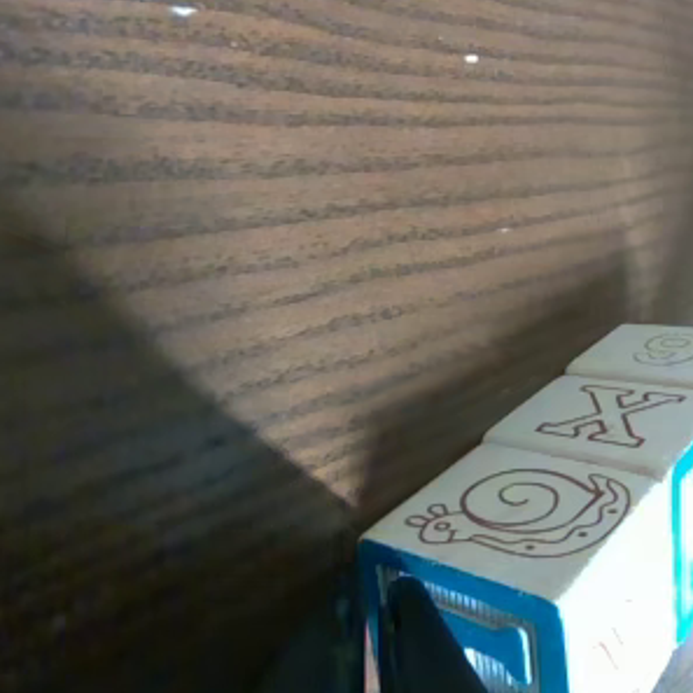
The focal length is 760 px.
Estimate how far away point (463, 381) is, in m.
0.116
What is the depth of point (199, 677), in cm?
8.2
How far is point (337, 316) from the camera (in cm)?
9.4
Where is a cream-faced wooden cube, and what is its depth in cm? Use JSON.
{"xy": [533, 533], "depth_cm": 9.0}
